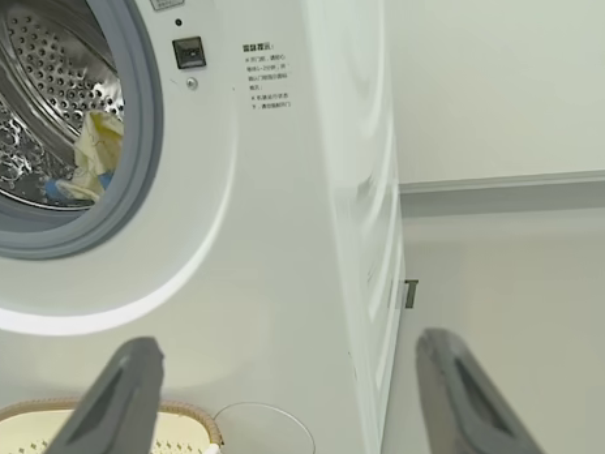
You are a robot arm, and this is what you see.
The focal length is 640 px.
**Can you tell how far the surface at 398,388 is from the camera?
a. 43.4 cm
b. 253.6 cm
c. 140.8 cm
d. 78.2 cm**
d.

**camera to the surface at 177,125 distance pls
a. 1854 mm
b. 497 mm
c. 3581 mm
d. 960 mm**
b.

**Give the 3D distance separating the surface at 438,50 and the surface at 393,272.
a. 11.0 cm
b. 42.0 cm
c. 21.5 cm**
b.

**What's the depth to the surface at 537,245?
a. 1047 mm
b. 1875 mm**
a.

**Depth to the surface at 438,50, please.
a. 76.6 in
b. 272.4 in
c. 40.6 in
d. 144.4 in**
c.

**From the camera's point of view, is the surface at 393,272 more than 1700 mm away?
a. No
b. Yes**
a.

